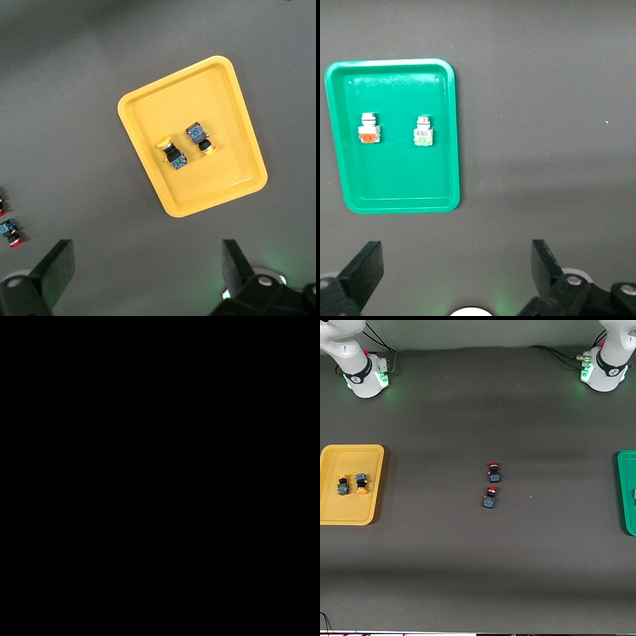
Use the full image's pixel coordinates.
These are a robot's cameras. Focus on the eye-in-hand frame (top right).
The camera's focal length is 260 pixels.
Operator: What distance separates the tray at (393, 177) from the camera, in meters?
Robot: 0.59
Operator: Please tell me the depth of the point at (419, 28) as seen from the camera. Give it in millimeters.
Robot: 517
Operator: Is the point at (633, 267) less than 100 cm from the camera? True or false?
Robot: True.
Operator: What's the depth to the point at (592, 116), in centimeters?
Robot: 56
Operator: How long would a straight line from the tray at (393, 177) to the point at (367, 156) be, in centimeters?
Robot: 7
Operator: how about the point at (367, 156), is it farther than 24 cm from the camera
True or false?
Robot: True.
